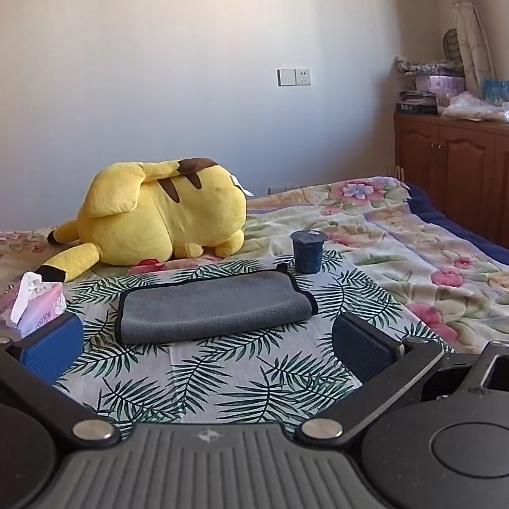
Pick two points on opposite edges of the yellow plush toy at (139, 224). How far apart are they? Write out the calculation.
Actual size ~ 22.0 cm
Endpoints: (130, 162), (145, 260)
Size in the image = sqrt((145 - 130)**2 + (260 - 162)**2) = 99 px
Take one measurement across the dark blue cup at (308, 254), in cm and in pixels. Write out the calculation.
Actual size ~ 8.1 cm
Endpoints: (308, 230), (308, 274)
Size in the image = 274 - 230 = 44 px
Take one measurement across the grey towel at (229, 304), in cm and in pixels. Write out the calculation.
Actual size ~ 29.1 cm
Endpoints: (116, 320), (309, 293)
Size in the image = sqrt((309 - 116)**2 + (320 - 293)**2) = 195 px
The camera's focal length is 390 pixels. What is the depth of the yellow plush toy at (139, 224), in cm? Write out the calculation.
Depth = focal length * actual size / size in the image = 390 * 22.0 / 99 = 86.7 cm
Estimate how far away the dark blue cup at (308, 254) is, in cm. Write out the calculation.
Depth = focal length * actual size / size in the image = 390 * 8.1 / 44 = 71.8 cm
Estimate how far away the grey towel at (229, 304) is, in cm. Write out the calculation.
Depth = focal length * actual size / size in the image = 390 * 29.1 / 195 = 58.2 cm
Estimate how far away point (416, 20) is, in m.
1.76
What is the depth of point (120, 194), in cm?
80.1
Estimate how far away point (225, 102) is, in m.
1.81
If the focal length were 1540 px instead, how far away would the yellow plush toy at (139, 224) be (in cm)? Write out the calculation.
Depth = focal length * actual size / size in the image = 1540 * 22.0 / 99 = 342.2 cm
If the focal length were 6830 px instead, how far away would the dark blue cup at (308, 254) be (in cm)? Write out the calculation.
Depth = focal length * actual size / size in the image = 6830 * 8.1 / 44 = 1257.3 cm
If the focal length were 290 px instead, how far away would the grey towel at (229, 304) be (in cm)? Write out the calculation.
Depth = focal length * actual size / size in the image = 290 * 29.1 / 195 = 43.3 cm
